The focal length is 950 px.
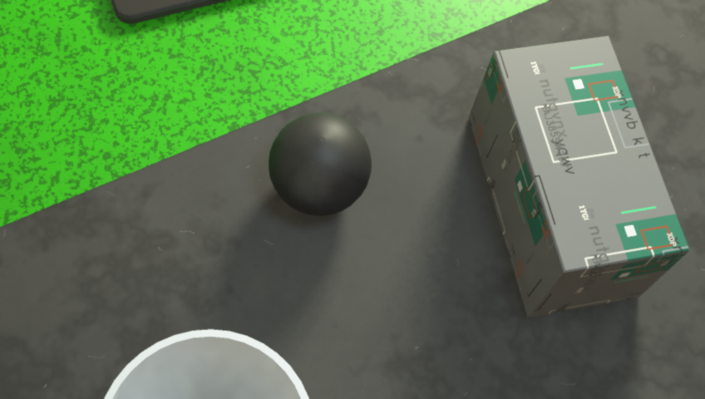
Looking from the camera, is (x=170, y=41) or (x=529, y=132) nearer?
(x=529, y=132)

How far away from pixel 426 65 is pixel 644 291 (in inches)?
7.41

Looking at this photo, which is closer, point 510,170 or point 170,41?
point 510,170

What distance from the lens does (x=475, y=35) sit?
60.4 cm

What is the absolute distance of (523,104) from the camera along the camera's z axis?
500mm

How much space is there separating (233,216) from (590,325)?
0.684 feet

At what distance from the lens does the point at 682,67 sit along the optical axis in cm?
60.7

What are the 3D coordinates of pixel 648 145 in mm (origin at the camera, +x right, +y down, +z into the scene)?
(154, -28, 496)

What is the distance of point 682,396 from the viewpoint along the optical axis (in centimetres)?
51.5

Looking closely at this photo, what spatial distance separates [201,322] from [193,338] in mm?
109

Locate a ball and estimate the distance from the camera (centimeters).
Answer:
[319, 164], 49.6 centimeters

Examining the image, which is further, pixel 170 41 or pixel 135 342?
pixel 170 41

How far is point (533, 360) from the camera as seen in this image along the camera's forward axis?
51.7 centimetres

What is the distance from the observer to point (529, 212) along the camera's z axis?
0.497 metres

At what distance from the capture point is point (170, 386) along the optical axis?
1.422ft

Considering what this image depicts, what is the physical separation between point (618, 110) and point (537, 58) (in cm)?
5.1

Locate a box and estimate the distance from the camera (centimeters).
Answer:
[573,177], 48.4 centimeters

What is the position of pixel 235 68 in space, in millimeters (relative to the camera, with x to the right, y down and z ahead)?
(-71, -79, 578)

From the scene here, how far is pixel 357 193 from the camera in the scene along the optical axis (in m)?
0.514
